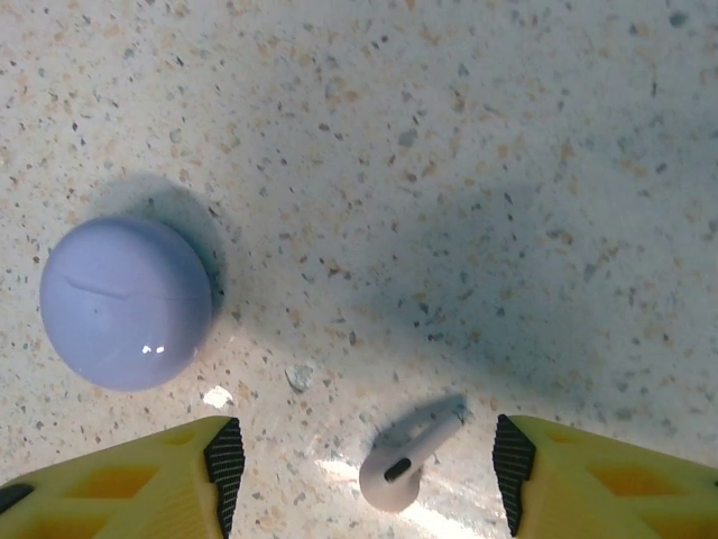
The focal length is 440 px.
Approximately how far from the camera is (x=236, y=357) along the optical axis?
129 mm

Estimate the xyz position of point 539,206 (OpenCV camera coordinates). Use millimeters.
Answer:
(43, -16, 105)

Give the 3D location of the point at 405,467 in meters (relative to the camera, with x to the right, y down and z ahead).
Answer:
(0.011, 0.048, 0.107)

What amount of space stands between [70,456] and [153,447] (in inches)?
4.08

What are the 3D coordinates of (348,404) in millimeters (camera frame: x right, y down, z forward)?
(-3, 36, 122)

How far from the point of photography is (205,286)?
0.120 meters

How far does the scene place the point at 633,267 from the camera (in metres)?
0.102

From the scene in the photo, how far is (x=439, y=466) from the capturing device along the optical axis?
11.8cm

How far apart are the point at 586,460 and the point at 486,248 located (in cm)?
5.4

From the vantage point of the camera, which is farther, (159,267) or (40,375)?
(40,375)

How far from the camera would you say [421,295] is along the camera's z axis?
114 mm

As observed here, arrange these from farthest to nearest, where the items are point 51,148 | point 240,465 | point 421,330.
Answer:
point 51,148
point 421,330
point 240,465

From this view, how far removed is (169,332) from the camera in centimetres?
11.3

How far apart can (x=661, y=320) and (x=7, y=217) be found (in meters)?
0.195

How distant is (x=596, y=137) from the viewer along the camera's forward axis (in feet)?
0.330

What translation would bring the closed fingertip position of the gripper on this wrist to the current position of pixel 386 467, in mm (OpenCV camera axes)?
(5, 14, 17)

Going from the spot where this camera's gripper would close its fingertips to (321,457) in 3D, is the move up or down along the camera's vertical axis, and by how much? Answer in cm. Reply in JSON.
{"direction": "down", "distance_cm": 1.8}

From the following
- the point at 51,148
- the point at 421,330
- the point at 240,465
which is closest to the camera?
the point at 240,465

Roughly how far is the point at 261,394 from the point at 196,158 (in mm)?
71

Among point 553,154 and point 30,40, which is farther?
point 30,40

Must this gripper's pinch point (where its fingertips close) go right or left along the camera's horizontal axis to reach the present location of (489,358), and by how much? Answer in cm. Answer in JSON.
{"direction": "right", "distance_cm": 3.1}

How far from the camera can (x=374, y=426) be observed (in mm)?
121

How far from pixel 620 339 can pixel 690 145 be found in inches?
1.81

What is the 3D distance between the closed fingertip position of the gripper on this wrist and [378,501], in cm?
3.3

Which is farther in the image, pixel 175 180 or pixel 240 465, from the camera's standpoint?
pixel 175 180

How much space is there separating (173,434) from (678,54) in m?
0.130

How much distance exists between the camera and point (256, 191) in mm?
122
